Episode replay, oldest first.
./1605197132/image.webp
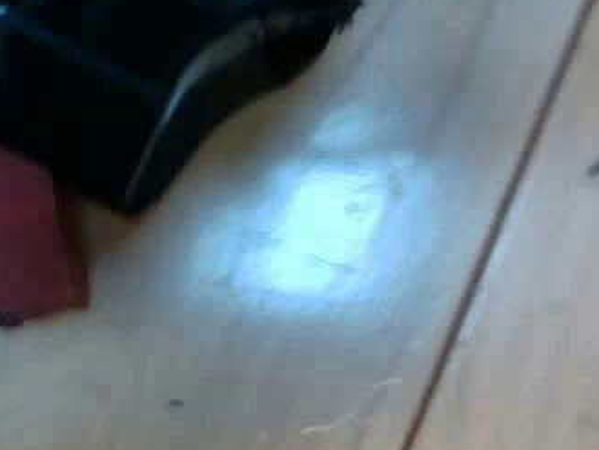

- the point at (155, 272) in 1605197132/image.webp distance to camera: 26.2 cm.
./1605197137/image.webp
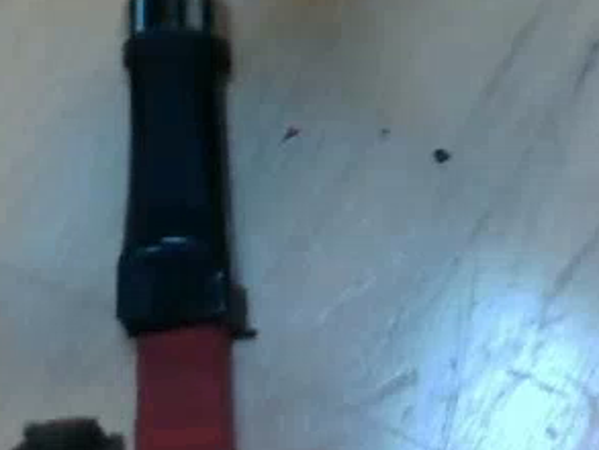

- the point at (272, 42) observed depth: 32.1 cm.
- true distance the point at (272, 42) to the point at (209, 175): 4.9 cm.
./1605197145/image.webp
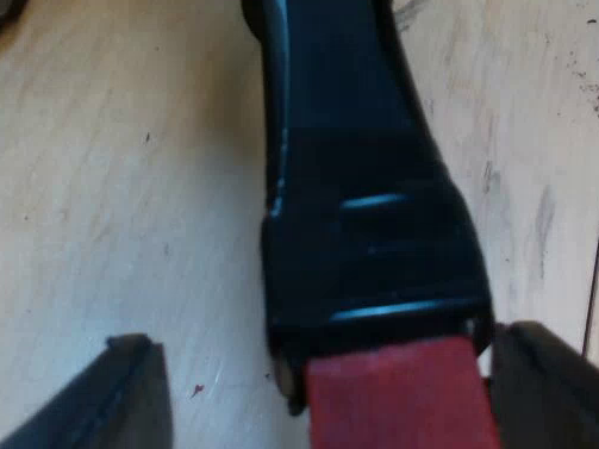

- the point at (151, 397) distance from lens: 11.1 cm.
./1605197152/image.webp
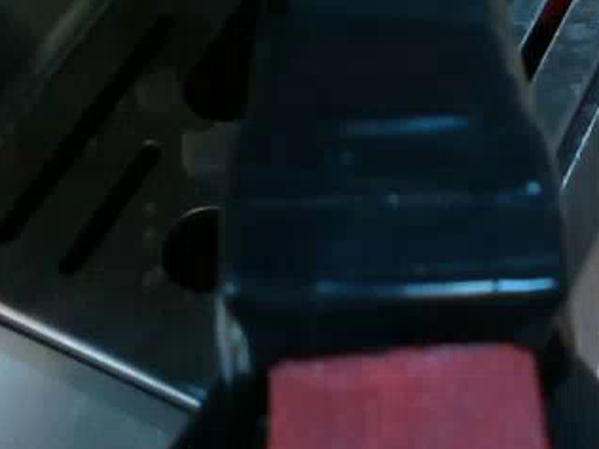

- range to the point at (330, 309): 8.1 cm.
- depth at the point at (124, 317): 22.5 cm.
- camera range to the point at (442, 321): 8.3 cm.
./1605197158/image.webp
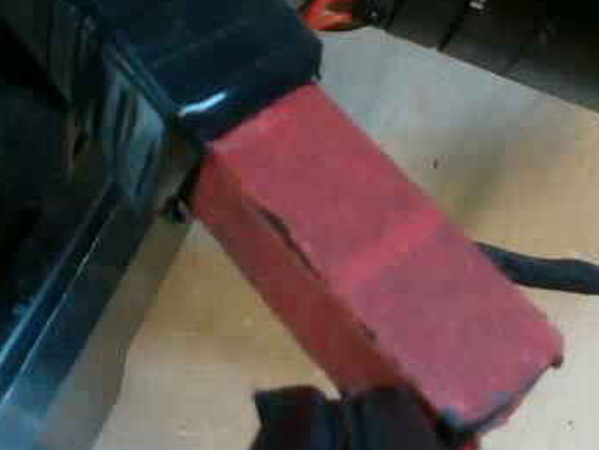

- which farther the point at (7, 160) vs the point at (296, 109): The point at (7, 160).
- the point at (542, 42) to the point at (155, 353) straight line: 16.7 cm.
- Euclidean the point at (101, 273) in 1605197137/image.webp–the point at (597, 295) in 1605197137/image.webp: 12.2 cm.
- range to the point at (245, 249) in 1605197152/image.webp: 8.3 cm.
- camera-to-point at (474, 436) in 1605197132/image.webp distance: 26.4 cm.
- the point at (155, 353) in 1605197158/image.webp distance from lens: 31.6 cm.
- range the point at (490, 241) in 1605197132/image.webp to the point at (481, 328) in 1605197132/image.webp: 2.1 cm.
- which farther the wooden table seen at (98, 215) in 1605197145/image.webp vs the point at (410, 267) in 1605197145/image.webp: The wooden table seen at (98, 215) in 1605197145/image.webp.
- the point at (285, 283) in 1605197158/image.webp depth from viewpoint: 12.7 cm.
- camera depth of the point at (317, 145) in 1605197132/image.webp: 26.8 cm.
